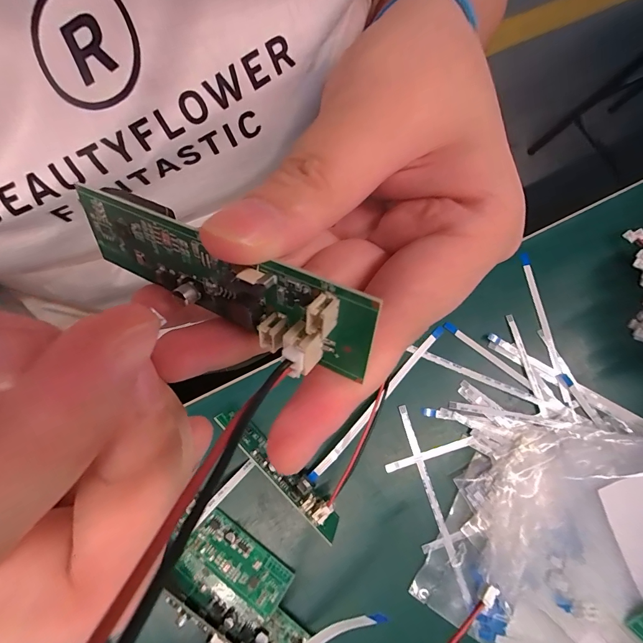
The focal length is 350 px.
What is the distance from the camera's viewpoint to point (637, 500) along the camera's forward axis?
0.168m

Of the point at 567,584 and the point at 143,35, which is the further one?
the point at 567,584

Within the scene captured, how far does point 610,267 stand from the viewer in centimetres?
22.5

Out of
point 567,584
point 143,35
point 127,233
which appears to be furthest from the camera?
point 567,584

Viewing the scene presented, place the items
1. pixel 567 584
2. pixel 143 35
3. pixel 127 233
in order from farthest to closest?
1. pixel 567 584
2. pixel 143 35
3. pixel 127 233

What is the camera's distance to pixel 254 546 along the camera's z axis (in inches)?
7.19

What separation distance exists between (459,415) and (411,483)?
0.046 metres

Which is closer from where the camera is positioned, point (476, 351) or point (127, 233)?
point (127, 233)

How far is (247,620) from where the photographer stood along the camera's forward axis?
17.4 centimetres

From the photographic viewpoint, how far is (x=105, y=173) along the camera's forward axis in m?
0.134

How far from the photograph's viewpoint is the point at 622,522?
169 millimetres

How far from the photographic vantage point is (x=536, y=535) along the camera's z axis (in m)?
0.177

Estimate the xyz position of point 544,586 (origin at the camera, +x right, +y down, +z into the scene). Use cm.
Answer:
(10.8, 12.9, 17.1)

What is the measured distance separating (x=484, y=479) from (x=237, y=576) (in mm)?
138

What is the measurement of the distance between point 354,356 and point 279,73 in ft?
0.412

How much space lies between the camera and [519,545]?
0.173 m

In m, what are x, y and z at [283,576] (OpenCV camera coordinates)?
(-0.019, 0.130, 0.179)

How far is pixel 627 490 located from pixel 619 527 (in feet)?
0.061

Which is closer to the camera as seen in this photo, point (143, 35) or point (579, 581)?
point (143, 35)

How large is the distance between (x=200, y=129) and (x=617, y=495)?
250 mm

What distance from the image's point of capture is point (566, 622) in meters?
0.169

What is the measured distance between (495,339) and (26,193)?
0.760 ft

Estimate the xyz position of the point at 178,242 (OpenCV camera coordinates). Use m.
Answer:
(-0.032, -0.018, 0.079)
